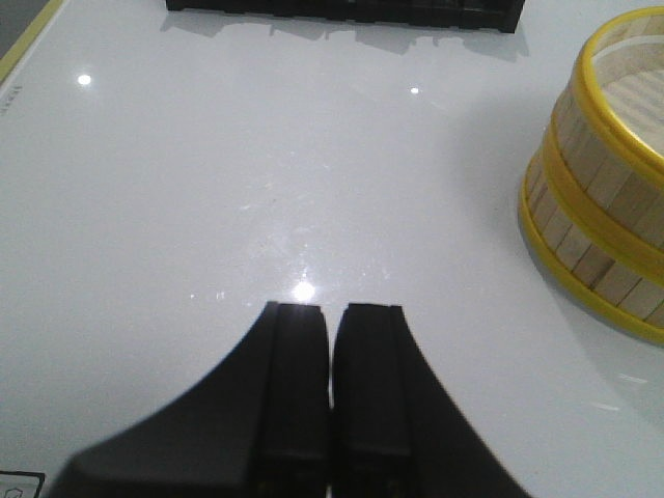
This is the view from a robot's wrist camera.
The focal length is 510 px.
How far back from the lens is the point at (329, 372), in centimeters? 9.0 cm
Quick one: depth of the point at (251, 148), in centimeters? 45.5 cm
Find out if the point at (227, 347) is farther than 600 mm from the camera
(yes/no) no
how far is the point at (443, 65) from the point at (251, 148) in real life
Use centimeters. 23.4 cm
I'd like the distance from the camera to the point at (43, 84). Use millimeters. 505 mm
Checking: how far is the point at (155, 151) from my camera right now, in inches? 17.7 in
